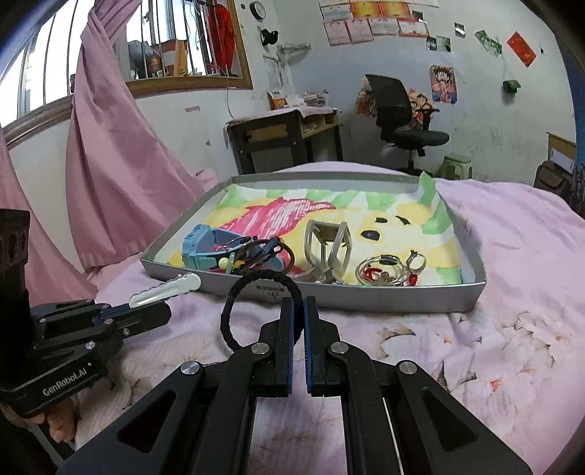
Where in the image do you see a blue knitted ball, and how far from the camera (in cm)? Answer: not in frame
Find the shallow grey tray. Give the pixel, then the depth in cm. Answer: (366, 296), 15.8 cm
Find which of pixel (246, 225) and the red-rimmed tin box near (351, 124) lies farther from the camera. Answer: can't see any red-rimmed tin box
